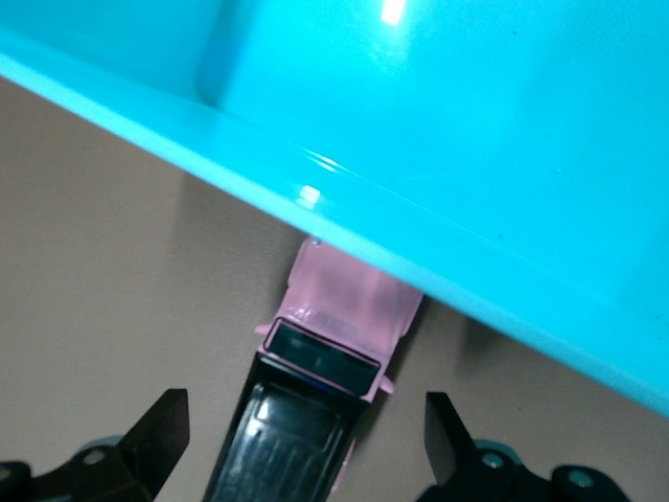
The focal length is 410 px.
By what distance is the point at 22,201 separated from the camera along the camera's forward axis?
21.0 cm

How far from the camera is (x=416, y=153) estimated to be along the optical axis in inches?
6.59

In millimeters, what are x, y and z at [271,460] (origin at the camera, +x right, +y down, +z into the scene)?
(-24, 76, 147)

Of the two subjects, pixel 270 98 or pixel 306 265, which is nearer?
pixel 306 265

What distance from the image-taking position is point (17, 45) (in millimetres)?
96

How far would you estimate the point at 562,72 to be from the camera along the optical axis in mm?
153

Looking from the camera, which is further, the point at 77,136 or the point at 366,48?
the point at 77,136

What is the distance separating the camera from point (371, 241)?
75 millimetres

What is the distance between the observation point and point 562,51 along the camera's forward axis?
0.15 metres

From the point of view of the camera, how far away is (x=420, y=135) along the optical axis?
16.6 cm

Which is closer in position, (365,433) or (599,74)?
(599,74)

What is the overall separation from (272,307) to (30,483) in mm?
105

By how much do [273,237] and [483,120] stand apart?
0.334 feet

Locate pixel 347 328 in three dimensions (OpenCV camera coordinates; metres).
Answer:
(0.004, 0.028, 0.151)

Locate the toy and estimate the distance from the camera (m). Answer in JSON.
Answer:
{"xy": [323, 365], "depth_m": 0.147}

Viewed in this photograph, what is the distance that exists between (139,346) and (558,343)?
7.82 inches

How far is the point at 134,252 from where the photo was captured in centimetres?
20.0

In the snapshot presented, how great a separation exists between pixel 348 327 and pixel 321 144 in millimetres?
79
